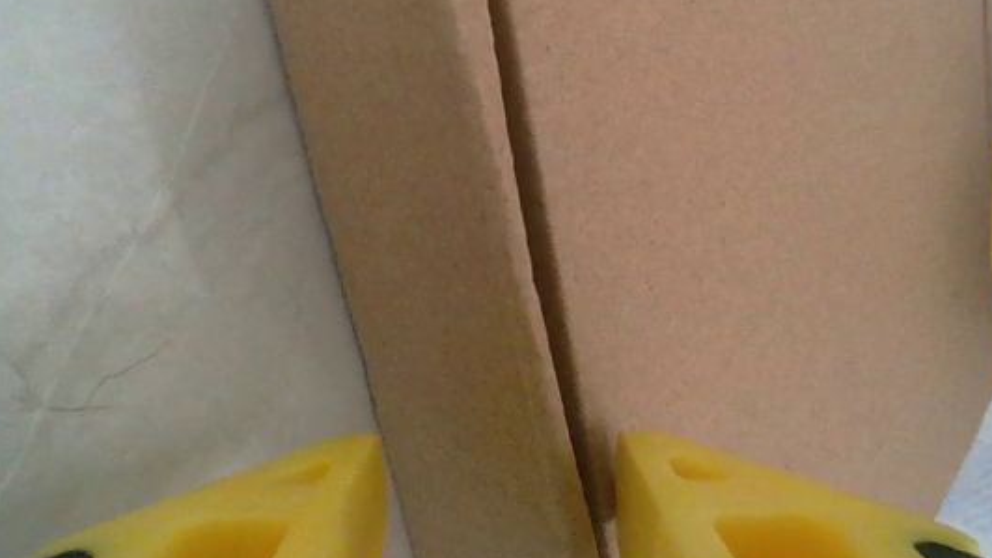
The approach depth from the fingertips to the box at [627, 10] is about 2 cm.
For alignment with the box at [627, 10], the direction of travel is right.
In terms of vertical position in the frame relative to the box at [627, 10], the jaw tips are further down.
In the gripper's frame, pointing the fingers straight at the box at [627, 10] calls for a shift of 2 cm to the right and 5 cm up.
